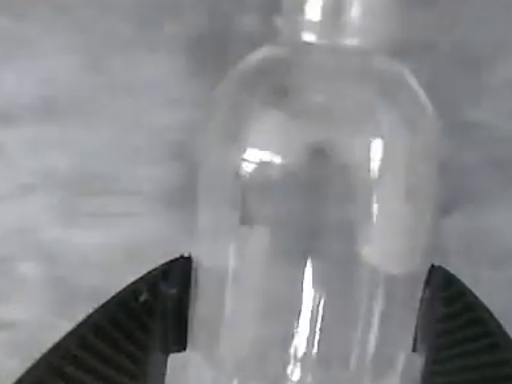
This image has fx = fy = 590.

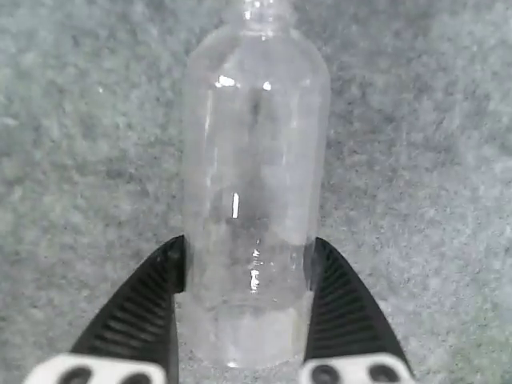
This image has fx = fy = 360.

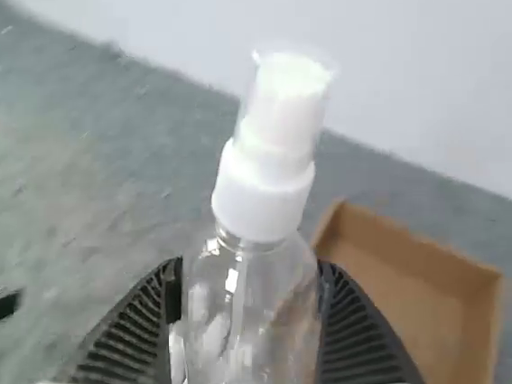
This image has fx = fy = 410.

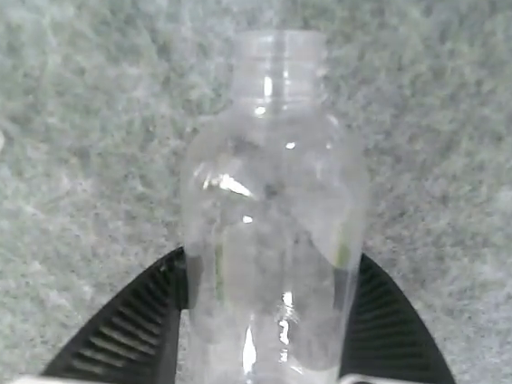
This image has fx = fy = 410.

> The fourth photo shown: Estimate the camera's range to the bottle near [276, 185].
0.108 meters.
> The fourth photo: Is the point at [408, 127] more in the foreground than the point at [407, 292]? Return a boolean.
true
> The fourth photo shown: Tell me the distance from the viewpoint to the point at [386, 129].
That's 0.109 meters.
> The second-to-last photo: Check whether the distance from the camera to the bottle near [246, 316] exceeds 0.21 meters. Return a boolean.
false
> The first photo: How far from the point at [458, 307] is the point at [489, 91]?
Roughly 0.045 meters in a straight line.
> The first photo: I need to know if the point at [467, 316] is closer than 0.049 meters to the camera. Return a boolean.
false
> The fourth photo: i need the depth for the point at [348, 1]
0.097 meters or so.
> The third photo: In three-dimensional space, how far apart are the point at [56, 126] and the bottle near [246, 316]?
Best guess: 0.447 meters.
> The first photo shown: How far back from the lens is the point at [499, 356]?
Looks like 0.099 meters.
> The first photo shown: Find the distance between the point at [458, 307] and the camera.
It's roughly 0.113 meters from the lens.
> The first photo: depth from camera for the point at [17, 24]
It's 0.134 meters away.
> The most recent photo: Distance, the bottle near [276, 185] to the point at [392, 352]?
Roughly 0.048 meters in a straight line.
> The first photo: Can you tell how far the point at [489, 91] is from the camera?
Roughly 0.123 meters.
